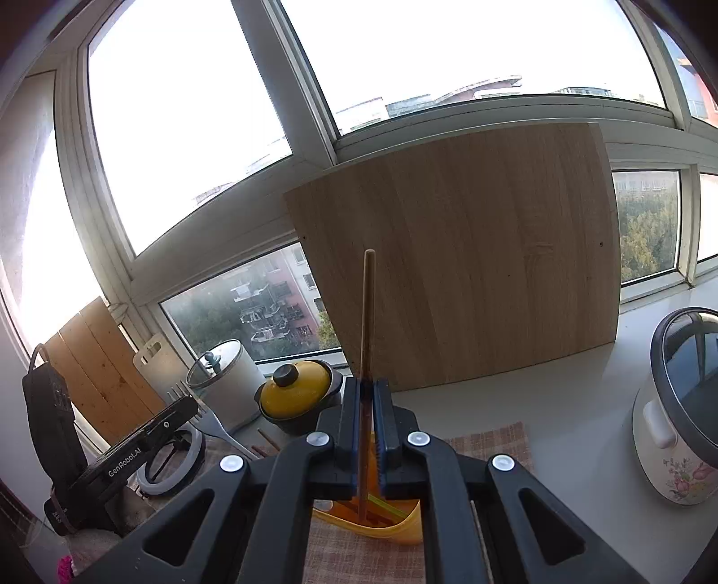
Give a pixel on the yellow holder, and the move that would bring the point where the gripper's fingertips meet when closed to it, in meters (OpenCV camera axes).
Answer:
(404, 525), offset (0.036, 0.150, 0.057)

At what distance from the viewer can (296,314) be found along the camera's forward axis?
653 mm

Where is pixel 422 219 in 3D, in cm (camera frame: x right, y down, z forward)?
(8.8, -13.6, 38.1)

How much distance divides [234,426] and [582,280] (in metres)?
0.77

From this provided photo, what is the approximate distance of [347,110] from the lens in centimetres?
39.7

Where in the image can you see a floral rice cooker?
[677, 413]

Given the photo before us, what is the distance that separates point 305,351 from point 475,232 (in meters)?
0.51

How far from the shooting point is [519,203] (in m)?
0.34

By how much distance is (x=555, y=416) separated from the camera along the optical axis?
0.34 meters

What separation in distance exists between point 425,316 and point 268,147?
41.2cm

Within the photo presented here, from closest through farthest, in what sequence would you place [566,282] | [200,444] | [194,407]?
[194,407]
[566,282]
[200,444]

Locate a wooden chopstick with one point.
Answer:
(367,314)

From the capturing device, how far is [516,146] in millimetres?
301

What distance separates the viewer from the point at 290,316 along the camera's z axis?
66.0 cm

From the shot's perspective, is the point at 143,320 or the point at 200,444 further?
the point at 143,320

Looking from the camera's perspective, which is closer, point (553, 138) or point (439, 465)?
point (439, 465)

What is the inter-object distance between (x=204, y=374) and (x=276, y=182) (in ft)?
1.42

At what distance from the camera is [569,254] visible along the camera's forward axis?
345 millimetres

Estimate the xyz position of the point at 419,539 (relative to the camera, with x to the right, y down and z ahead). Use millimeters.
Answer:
(70, 274, 244)

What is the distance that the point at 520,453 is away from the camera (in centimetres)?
31.1
